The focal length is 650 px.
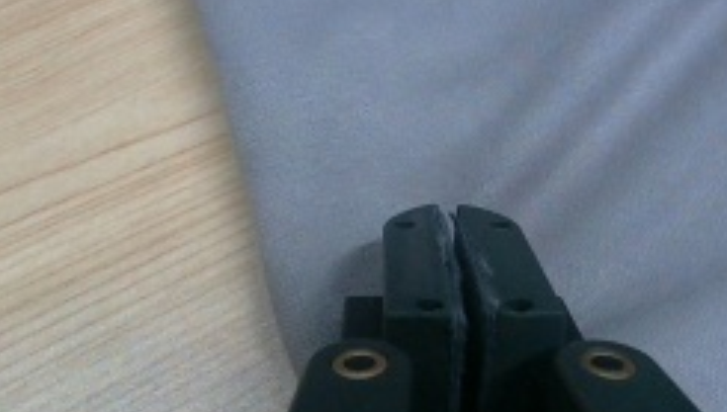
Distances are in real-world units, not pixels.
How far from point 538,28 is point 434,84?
3.3cm

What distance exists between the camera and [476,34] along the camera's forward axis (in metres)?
0.146

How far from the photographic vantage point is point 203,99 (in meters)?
0.140

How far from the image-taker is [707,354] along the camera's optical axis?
9.3 centimetres

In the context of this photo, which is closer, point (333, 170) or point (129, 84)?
point (333, 170)

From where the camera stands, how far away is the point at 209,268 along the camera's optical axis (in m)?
0.120

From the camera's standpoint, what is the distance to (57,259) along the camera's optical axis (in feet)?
0.400

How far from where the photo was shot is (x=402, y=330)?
0.077 m

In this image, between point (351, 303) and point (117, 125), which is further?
point (117, 125)

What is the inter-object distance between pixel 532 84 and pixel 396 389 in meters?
0.086

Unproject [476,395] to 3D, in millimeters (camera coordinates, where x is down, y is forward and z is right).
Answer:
(24, 79, 14)

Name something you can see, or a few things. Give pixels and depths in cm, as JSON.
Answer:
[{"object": "grey cloth", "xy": [651, 111], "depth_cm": 12.8}]

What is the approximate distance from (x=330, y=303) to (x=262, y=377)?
2.1 centimetres

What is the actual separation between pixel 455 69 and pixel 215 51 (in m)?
0.052

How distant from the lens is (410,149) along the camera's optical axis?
12.0 cm

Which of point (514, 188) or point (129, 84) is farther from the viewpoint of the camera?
point (129, 84)

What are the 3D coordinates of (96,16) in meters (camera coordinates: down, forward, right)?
(-0.045, 0.159, -0.064)

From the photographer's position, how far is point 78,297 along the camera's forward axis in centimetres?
11.7
